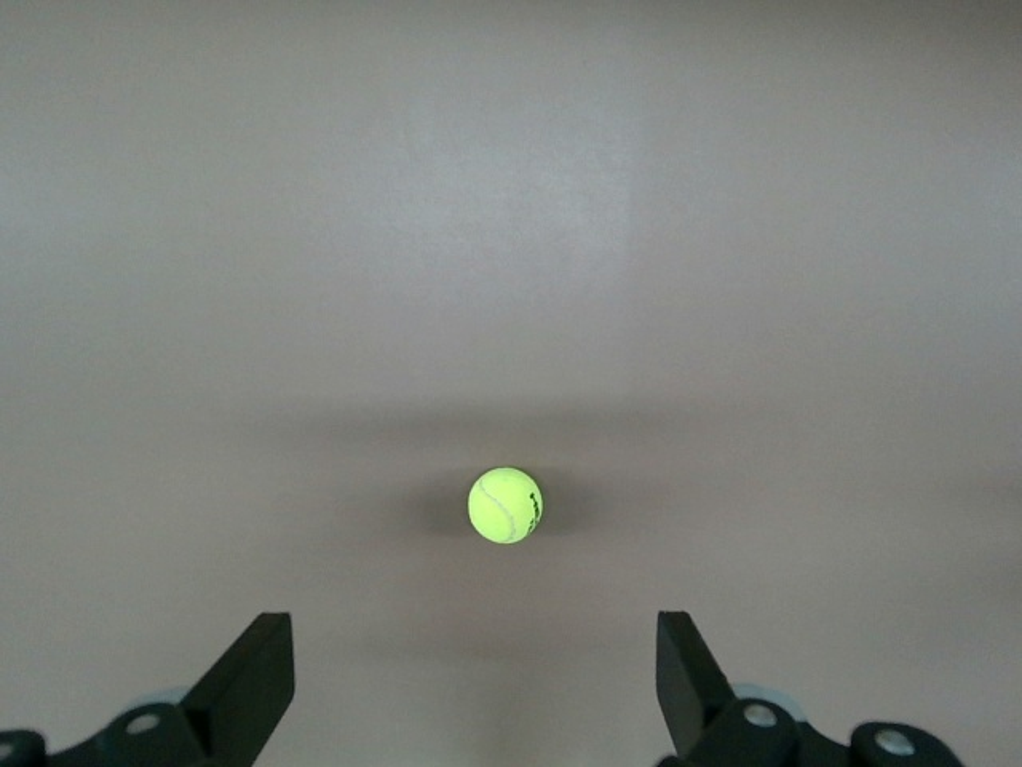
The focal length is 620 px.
Planning a pinch grasp on the tennis ball: how wide is it in cm? Leave out the unit.
Answer:
6.4
